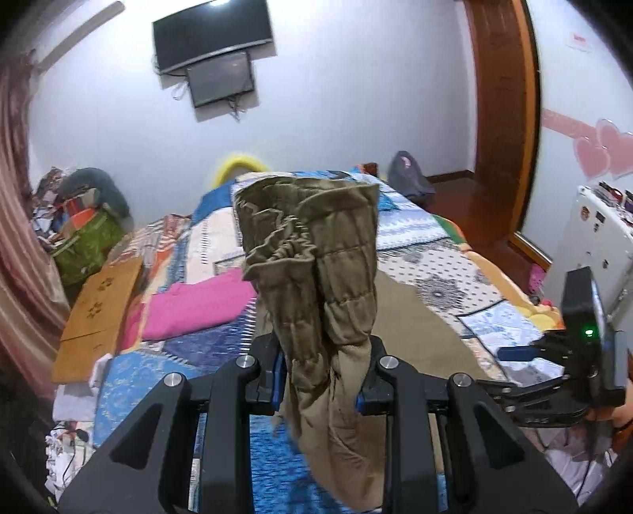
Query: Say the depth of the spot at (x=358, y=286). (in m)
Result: 0.077
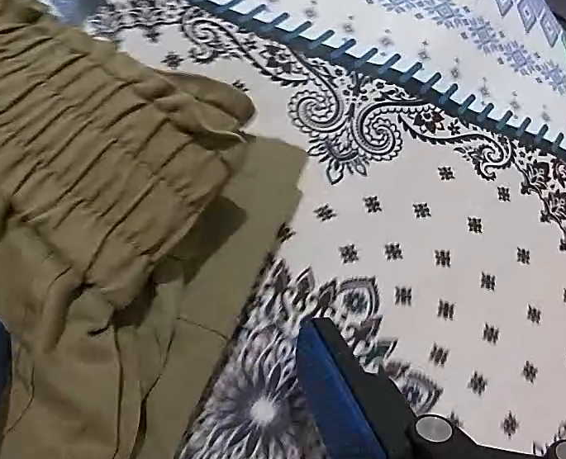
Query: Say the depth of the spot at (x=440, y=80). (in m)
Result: 0.210
